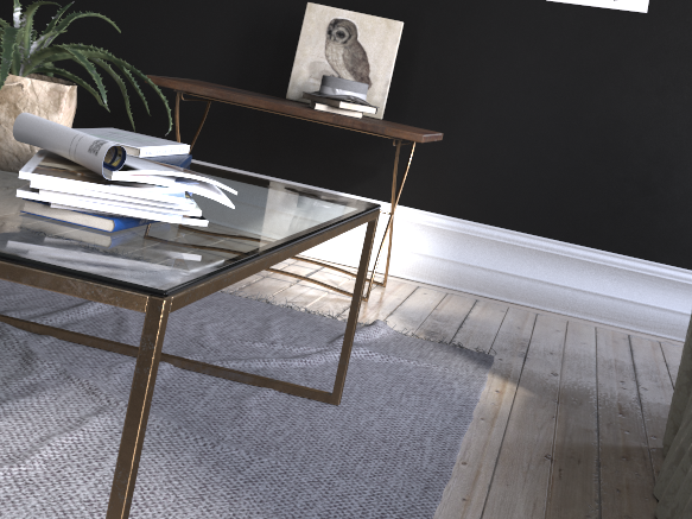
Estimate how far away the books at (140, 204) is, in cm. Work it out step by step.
Opposite edges: (40, 193), (199, 208)
Real span ≈ 28.2 cm
Span in the image = √((199 - 40)² + (208 - 193)²) = 160 px
Focal length ≈ 1050 px
Depth = focal length · real span / span in the image = 1050 · 28.2 / 160 = 185.1 cm
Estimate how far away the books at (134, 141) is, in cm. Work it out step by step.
Opposite edges: (78, 131), (186, 154)
Real span ≈ 28.0 cm
Span in the image = √((186 - 78)² + (154 - 131)²) = 110 px
Depth = focal length · real span / span in the image = 1050 · 28.0 / 110 = 267.3 cm
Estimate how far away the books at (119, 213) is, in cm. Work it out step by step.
Opposite edges: (50, 203), (208, 224)
Real span ≈ 28.5 cm
Span in the image = √((208 - 50)² + (224 - 203)²) = 159 px
Depth = focal length · real span / span in the image = 1050 · 28.5 / 159 = 188.2 cm
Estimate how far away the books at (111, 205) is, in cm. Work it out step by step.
Opposite edges: (17, 197), (200, 212)
Real span ≈ 32.1 cm
Span in the image = √((200 - 17)² + (212 - 197)²) = 184 px
Depth = focal length · real span / span in the image = 1050 · 32.1 / 184 = 183.2 cm
